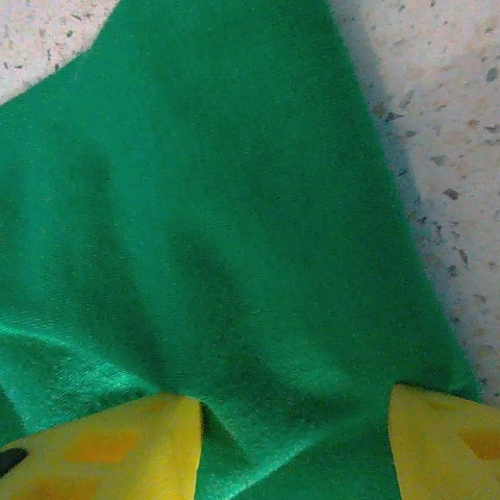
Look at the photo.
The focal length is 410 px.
<question>How far are you from the green cloth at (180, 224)? Measure from the fingertips. Report lengths in inches. Format: JSON</question>
<answer>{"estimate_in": 1.9}</answer>
